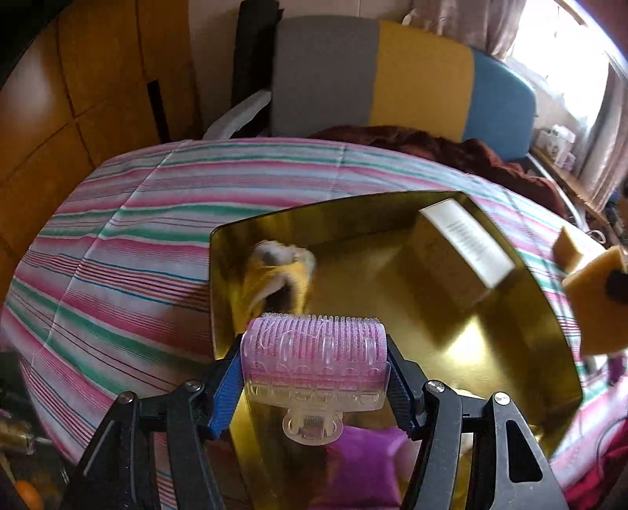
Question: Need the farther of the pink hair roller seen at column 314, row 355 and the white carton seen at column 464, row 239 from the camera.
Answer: The white carton is the farther one.

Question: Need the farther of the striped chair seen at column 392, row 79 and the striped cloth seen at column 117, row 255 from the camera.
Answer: The striped chair is the farther one.

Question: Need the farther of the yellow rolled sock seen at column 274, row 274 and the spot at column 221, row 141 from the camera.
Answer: The spot at column 221, row 141 is the farther one.

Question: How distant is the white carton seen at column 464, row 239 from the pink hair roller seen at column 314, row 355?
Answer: Around 17.2 cm, point to point.

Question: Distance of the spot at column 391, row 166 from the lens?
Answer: About 34.5 cm.

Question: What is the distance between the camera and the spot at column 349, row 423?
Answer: About 14.8 cm from the camera.

